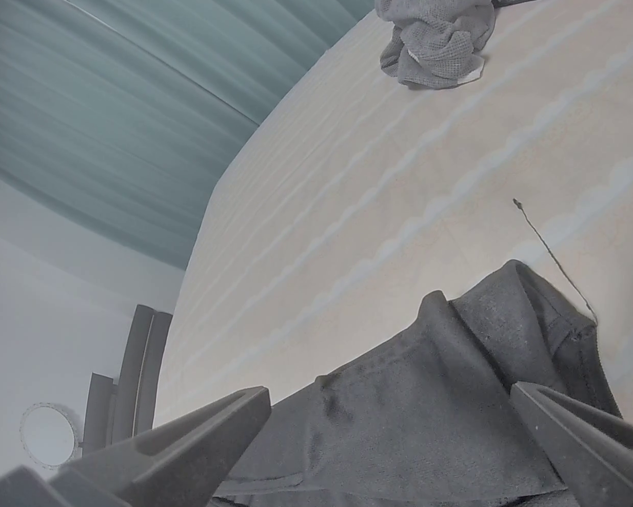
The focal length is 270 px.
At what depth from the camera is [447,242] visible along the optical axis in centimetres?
17.0

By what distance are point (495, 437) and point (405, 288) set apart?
4.54 inches

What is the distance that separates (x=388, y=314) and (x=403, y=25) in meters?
0.329

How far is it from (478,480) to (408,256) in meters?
0.152

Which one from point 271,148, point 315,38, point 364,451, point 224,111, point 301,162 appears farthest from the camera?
point 224,111

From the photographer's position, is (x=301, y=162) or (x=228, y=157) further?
(x=228, y=157)

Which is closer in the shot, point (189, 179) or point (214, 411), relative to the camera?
point (214, 411)

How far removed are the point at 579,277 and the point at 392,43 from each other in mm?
402

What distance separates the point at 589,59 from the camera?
11.0cm

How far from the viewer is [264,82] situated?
131.8 centimetres

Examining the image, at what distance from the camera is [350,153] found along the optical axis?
33.9cm

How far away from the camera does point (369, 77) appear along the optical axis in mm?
417

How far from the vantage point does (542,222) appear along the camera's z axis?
118mm

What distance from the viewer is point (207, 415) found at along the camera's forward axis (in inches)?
2.80

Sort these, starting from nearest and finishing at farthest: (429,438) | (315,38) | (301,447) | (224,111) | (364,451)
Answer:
(429,438) < (364,451) < (301,447) < (315,38) < (224,111)

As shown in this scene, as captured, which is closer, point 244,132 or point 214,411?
point 214,411

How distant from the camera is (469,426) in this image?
10.2cm

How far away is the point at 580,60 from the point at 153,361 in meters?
2.582

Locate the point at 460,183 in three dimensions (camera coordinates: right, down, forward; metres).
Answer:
(0.108, -0.055, 0.178)

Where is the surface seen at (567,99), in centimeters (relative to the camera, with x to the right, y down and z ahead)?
(17.7, -11.9, 12.2)

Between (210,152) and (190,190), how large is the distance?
0.363 m

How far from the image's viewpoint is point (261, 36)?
1.137m

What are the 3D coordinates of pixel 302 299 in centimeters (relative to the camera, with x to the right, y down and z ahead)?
(-1.5, 4.9, 28.7)
